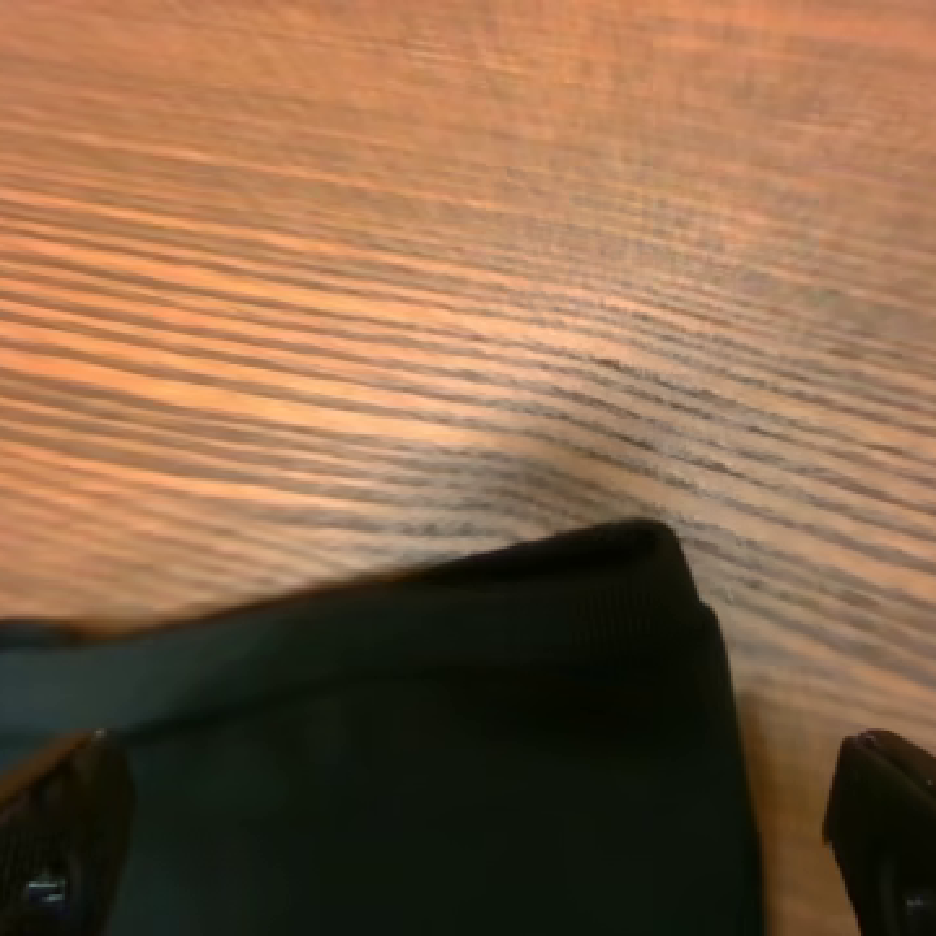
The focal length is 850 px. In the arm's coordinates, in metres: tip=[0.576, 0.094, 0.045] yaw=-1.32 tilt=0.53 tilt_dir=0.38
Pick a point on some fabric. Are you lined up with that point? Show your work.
Fabric: at (430, 744)
Going straight down, the gripper lands at: (499, 701)
Gap right in the image ≈ -0.012 m
Gap up in the image ≈ -0.007 m
Image right, in the arm's axes = (cos(yaw), sin(yaw)) = (cos(-1.32), sin(-1.32)) = (0.248, -0.969)
Image up, in the arm's axes = (-sin(yaw), cos(yaw)) = (0.969, 0.248)
Move = gap right × image right + gap up × image up = -0.012 × (0.248, -0.969) + (-0.007) × (0.969, 0.248) = (-0.010, 0.010) m
Goal = tip + move = (0.576, 0.094) + (-0.010, 0.010) = (0.566, 0.104) m
Distance to move = √((-0.010)² + 0.010²) = 0.014 m
Lined up (within 0.02 m)? 0.014 < 0.02, so yes
